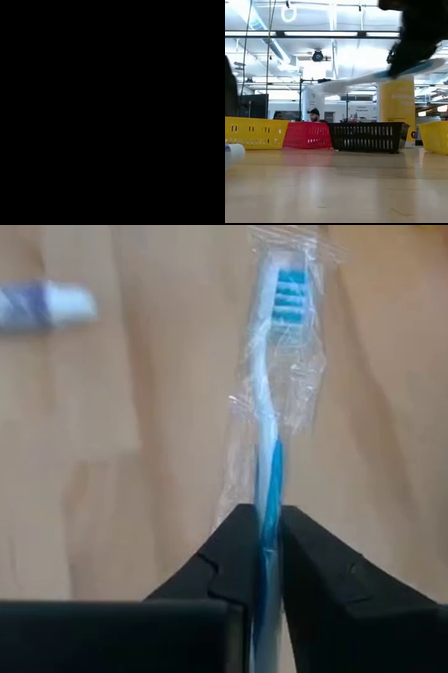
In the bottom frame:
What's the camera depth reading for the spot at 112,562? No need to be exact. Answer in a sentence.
It's about 210 mm away.
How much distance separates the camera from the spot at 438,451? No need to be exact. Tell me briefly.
Somewhere near 219 mm.
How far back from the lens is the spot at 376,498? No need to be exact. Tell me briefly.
Roughly 214 mm.
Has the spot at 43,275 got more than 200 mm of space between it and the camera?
yes
